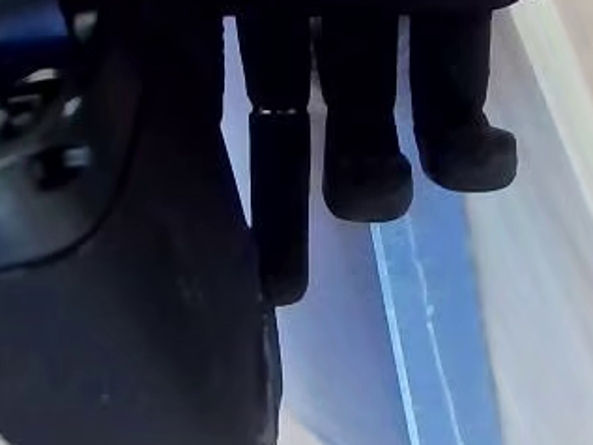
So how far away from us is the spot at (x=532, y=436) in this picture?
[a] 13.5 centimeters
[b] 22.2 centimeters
[b]
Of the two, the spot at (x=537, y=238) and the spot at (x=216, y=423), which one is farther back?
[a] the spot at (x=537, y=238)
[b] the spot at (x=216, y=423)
[a]
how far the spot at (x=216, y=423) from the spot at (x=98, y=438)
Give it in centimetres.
1.4 centimeters
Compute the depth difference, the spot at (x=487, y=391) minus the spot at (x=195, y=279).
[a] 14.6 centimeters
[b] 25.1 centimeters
[a]
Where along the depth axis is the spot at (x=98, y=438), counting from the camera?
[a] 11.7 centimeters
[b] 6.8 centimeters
[b]
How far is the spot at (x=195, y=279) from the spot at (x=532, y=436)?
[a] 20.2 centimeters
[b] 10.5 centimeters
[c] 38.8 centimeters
[a]
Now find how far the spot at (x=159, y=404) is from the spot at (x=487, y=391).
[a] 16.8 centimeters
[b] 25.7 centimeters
[a]
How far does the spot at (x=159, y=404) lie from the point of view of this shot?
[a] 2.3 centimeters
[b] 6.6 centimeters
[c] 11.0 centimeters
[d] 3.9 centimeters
[b]
